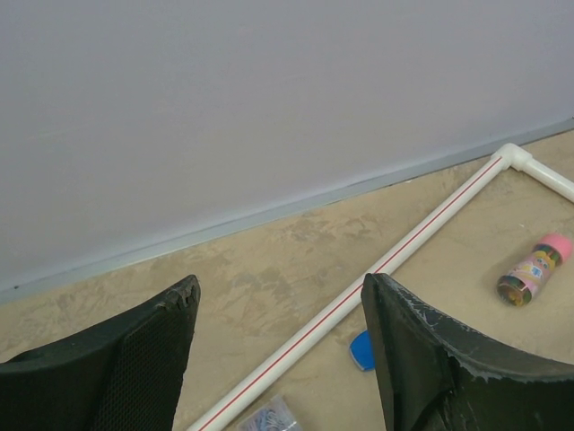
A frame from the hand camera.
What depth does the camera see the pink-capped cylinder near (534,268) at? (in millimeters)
Approximately 496 millimeters

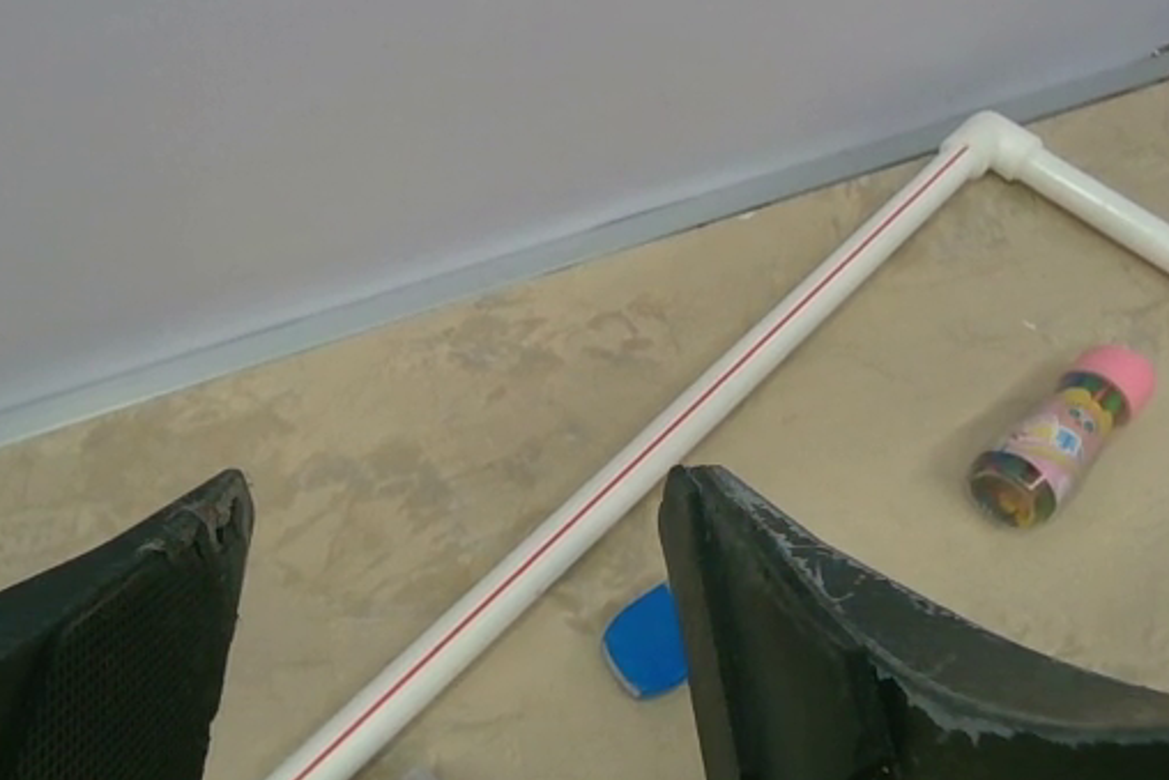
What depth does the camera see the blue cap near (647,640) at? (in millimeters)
Approximately 461 millimeters

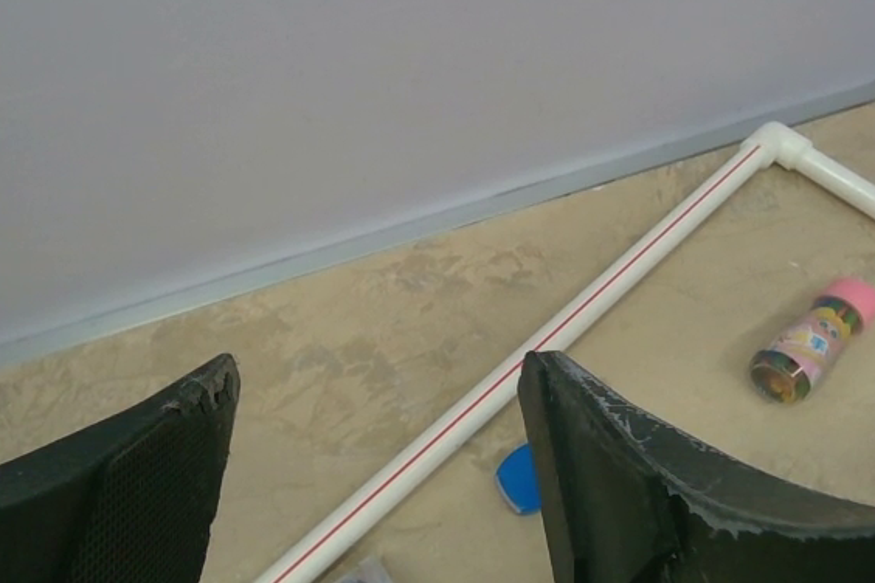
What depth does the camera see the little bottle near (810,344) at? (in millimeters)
Approximately 494 millimeters

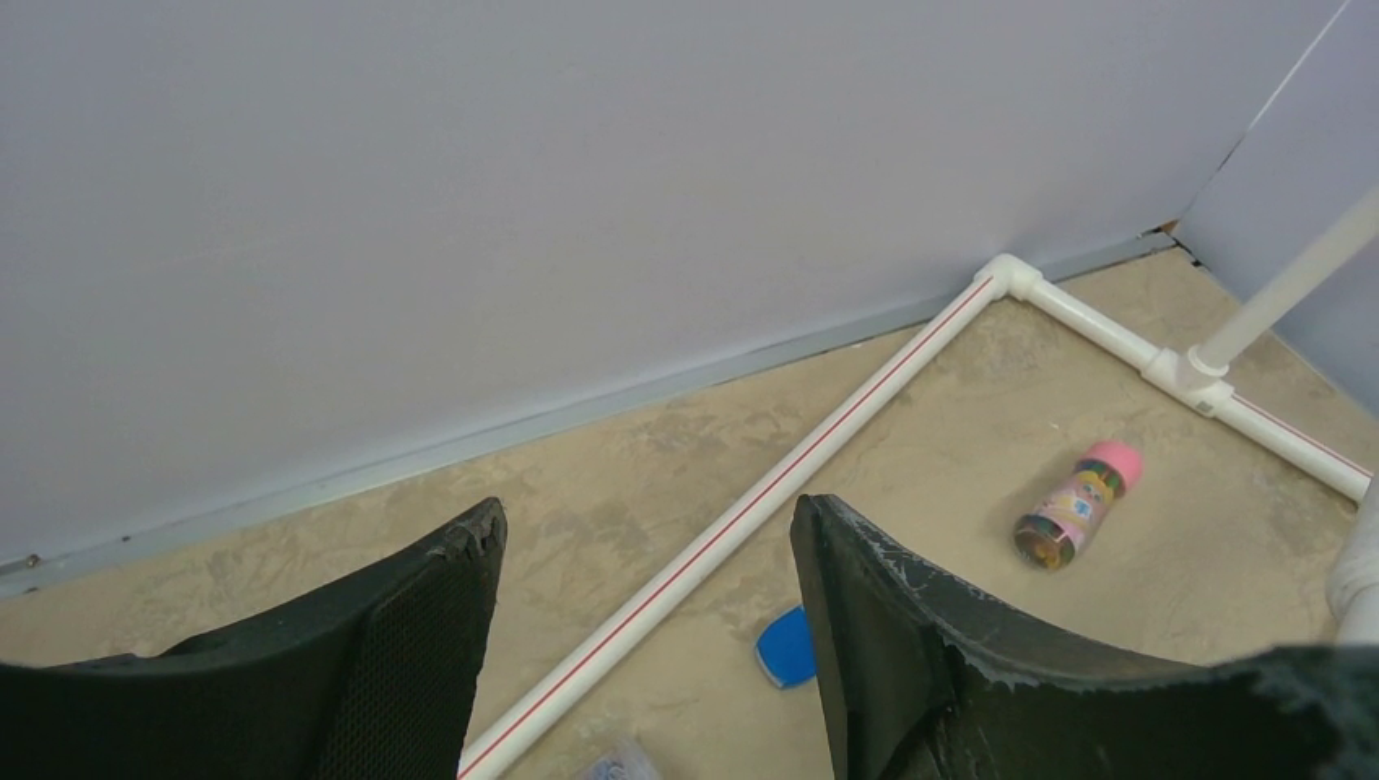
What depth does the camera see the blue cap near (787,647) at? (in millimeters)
Approximately 459 millimeters

